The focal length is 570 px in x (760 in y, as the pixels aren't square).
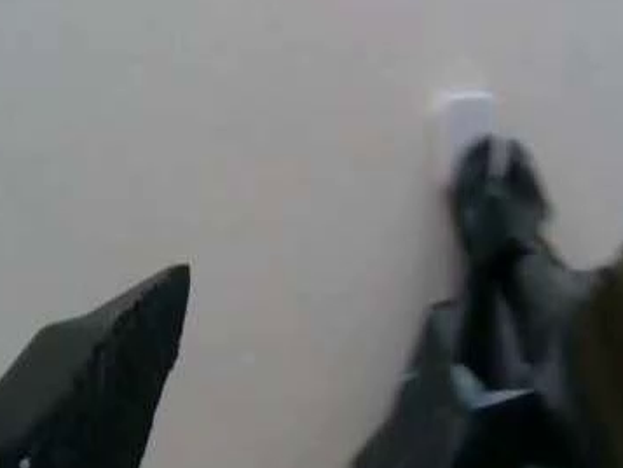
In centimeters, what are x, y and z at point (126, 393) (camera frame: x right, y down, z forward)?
(-3.1, 2.1, 10.0)

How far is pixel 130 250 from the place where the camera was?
1.080 ft

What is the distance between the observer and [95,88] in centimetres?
32.7

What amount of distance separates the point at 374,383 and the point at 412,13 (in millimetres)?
192

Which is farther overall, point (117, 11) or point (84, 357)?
point (117, 11)

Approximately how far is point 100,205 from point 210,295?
0.071 meters

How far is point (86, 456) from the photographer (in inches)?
3.50

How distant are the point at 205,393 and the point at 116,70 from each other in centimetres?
14.6

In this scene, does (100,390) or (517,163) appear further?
(517,163)

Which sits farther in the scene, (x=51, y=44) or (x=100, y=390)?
(x=51, y=44)

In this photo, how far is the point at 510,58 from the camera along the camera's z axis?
42.1cm

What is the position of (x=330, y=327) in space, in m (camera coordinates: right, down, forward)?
(0.014, 0.046, 0.365)

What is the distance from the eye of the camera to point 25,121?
1.034ft

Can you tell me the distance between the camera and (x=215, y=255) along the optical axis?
13.57 inches

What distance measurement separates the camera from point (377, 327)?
376 mm

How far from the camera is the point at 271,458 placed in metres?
0.349

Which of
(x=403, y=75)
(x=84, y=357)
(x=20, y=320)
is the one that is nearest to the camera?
(x=84, y=357)

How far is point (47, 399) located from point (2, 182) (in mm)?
259

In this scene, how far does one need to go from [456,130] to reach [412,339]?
0.112 meters

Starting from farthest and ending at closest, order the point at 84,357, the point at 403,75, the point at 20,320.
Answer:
the point at 403,75, the point at 20,320, the point at 84,357

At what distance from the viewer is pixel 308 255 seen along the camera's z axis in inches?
14.29

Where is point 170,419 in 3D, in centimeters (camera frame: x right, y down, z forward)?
(-8.0, 8.1, 33.1)

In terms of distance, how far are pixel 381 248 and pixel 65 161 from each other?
0.630ft
